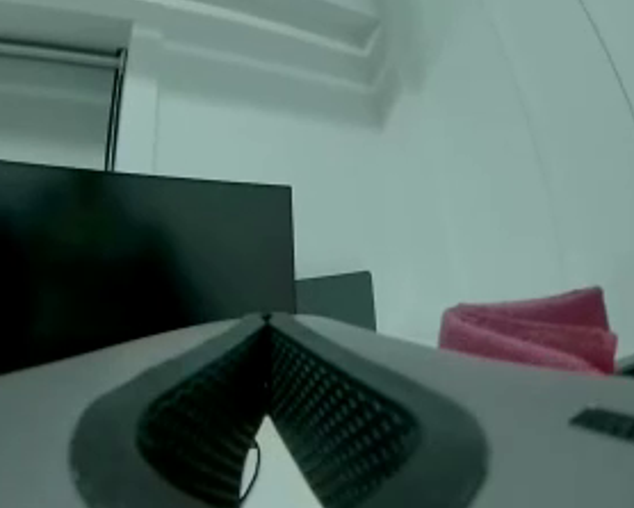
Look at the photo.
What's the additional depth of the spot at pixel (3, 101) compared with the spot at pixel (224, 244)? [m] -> 0.124 metres farther.
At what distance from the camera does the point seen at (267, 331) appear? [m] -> Approximately 0.114 metres.
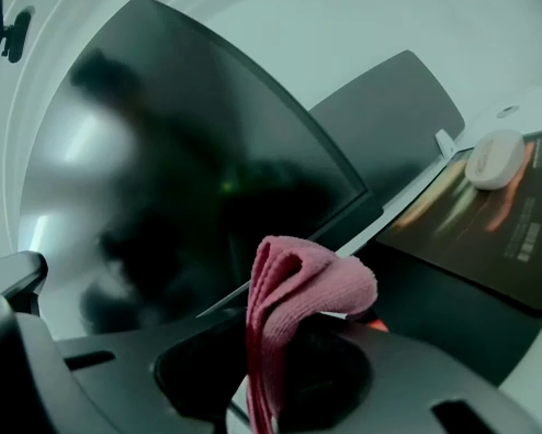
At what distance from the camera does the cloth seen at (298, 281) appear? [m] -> Approximately 0.073 metres.
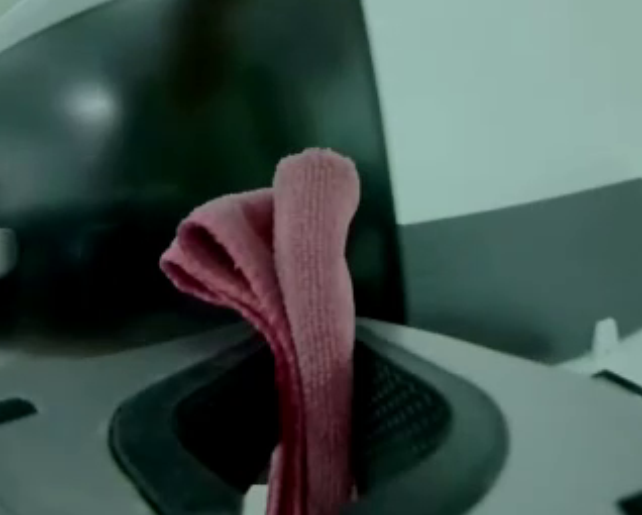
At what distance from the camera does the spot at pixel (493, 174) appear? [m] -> Approximately 0.455 metres.
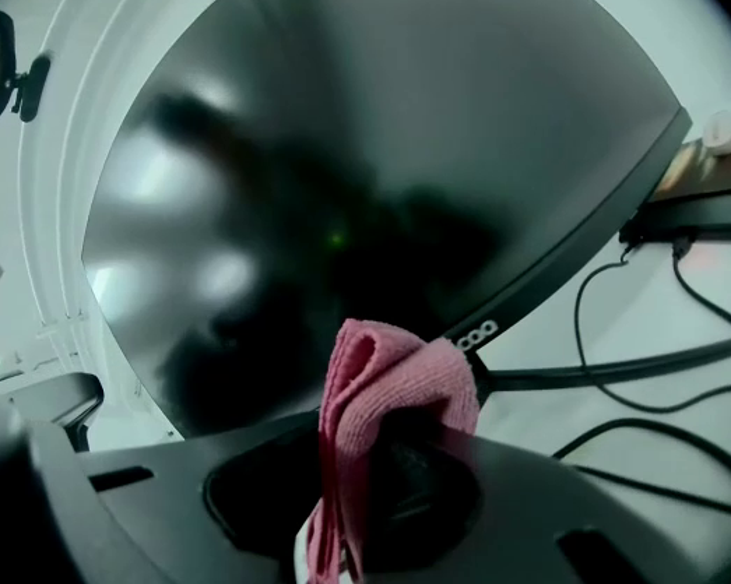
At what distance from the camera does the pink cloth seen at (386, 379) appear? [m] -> Approximately 0.076 metres.
